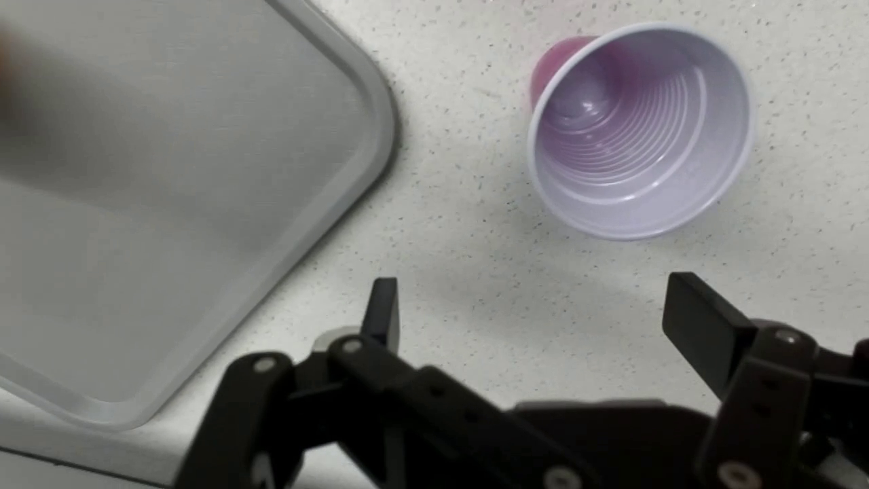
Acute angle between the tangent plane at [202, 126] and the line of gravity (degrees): 89°
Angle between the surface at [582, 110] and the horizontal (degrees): 3°
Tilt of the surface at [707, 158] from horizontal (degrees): 79°
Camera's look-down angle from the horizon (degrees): 62°
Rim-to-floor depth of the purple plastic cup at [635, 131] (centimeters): 12 centimeters
